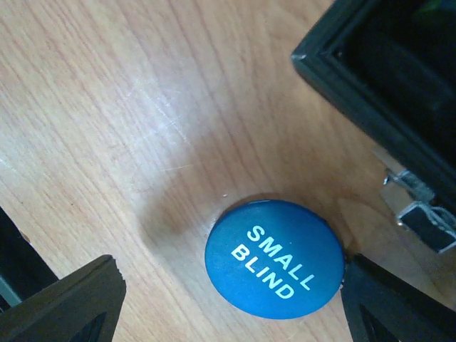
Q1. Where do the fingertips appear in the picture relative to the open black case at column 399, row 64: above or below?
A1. Below

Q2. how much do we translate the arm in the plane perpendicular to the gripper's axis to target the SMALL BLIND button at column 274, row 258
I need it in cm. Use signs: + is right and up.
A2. +1.4, +0.5

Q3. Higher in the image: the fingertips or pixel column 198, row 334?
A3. The fingertips

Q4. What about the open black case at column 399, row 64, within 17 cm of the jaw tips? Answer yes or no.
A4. Yes

